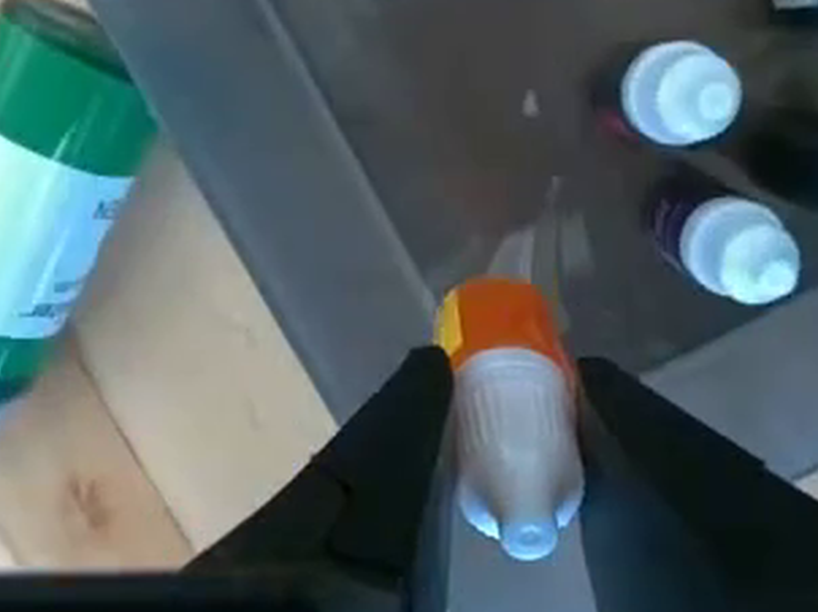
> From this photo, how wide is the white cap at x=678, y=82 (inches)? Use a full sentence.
Width-wise, the white cap at x=678, y=82 comes in at 0.8 in.
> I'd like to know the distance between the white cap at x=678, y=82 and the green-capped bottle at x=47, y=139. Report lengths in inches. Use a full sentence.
The white cap at x=678, y=82 and the green-capped bottle at x=47, y=139 are 4.5 in apart.
